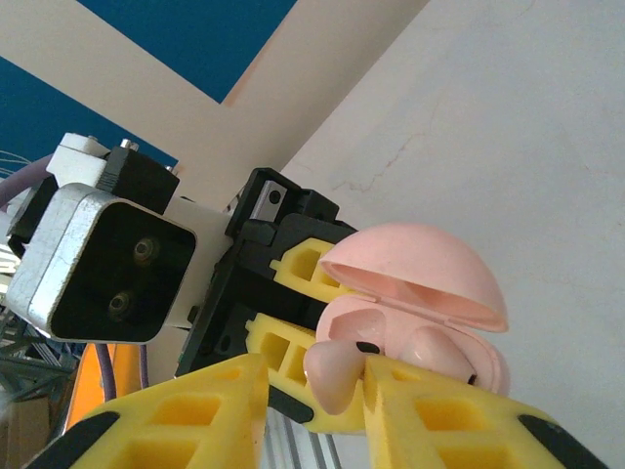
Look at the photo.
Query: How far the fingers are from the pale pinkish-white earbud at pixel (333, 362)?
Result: Roughly 0.4 in.
